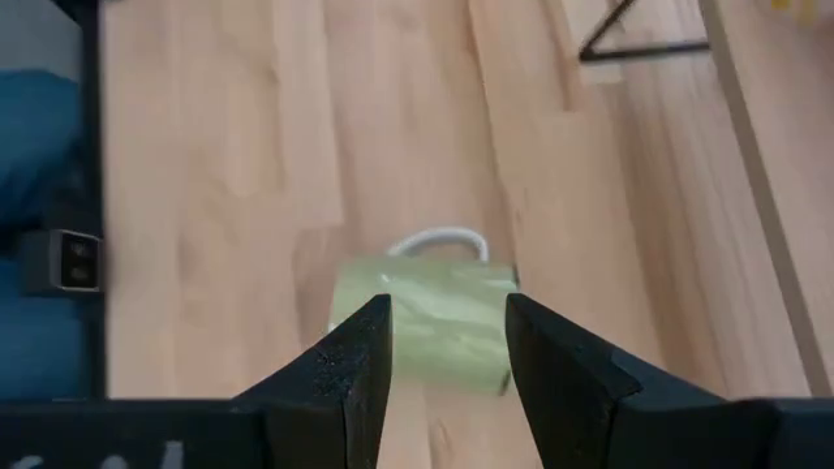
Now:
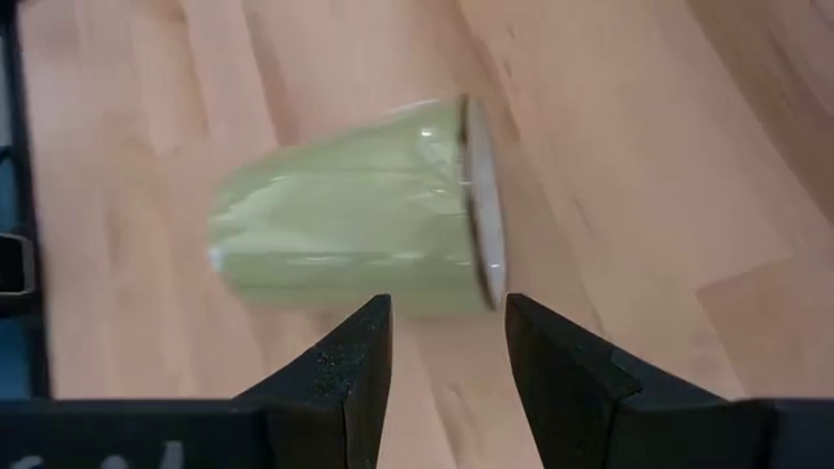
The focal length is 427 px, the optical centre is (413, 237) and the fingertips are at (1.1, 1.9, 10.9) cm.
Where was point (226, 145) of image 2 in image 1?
[297, 203]
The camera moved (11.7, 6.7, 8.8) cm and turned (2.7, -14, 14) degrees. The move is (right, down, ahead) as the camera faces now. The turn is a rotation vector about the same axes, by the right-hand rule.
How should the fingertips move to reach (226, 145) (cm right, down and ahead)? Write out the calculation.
Match in image 1: (297, 203)
Lens distortion: small
Without the rotation = (297, 203) rotated by (-2.7, 14, -14) degrees = (401, 239)
Parallax in x = 401 − 226 = 175 px
Pixels from centre = 401 − 413 = -12 px
Depth = (focal length × move right − pixels from centre × move ahead) ÷ parallax = (427 × 11.7 − (-12) × 8.8) ÷ 175 = (4995.9 − (-105.6)) ÷ 175 = 5101.5 ÷ 175 = 29.2 cm
Right of the camera ≈ -13.0 cm
Down from the camera ≈ -6.3 cm
From the fingertips = (right, down, depth) − fingertips = (-13.0, -6.3, 29.2) − (1.1, 1.9, 10.9) = (-14.1, -8.2, 18.3) cm
Between the fingers? no
